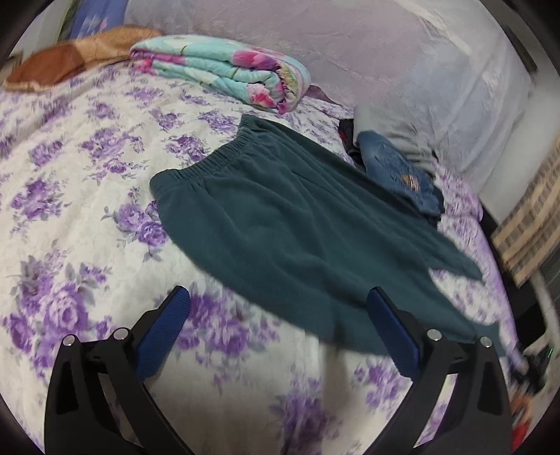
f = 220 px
Is the camera closer to the spot at (241, 168) than to the folded floral quilt at (224, 74)? Yes or no?
yes

For this image, determine the depth of the spot at (456, 264). Use cm.
32.1

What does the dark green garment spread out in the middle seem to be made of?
It seems to be made of a soft woven or knitted fabric.

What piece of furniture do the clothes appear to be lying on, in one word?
Bed

i need the depth for the spot at (257, 288)
Use cm.
12.1

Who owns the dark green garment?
Can't tell from the photo.

What is the depth value of the denim garment at (399, 175) (cm)?
35.8

